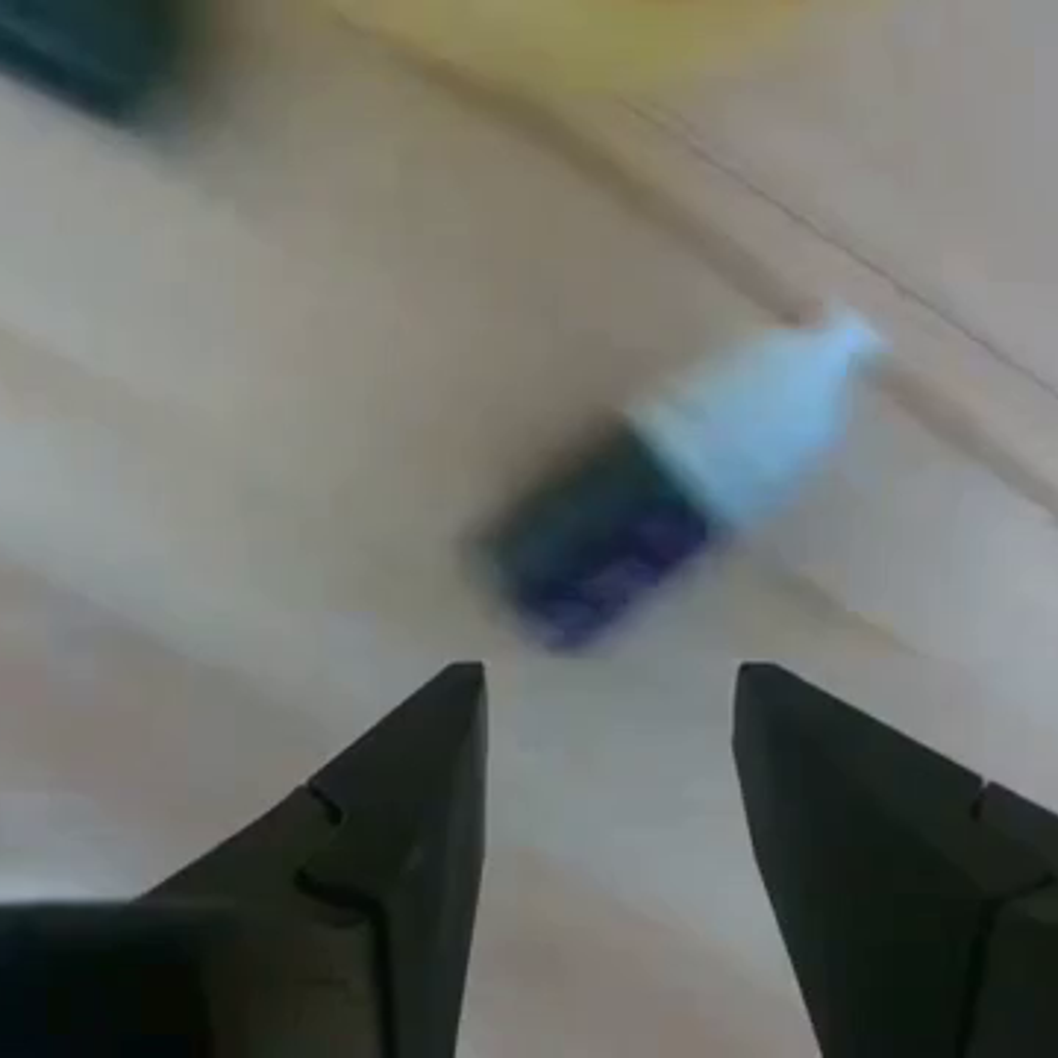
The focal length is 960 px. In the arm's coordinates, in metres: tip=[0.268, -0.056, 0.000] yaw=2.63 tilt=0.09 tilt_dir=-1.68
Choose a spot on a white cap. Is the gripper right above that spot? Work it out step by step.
White cap: pixel (756, 421)
Going straight down, the gripper lands at: (606, 651)
Error right in the picture ≈ 0.017 m
Error up in the picture ≈ 0.029 m
Picture right, in the arm's axes = (cos(yaw), sin(yaw)) = (cos(2.63), sin(2.63)) = (-0.872, 0.490)
Picture up, in the arm's axes = (-sin(yaw), cos(yaw)) = (-0.490, -0.872)
Move = error right · picture right + error up · picture up = 0.017 · (-0.872, 0.490) + 0.029 · (-0.490, -0.872) = (-0.029, -0.017) m
Goal = tip + move = (0.268, -0.056) + (-0.029, -0.017) = (0.239, -0.073) m
Distance to move = √((-0.029)² + (-0.017)²) = 0.034 m
Lined up (within 0.02 m)? 0.034 ≥ 0.02, so no
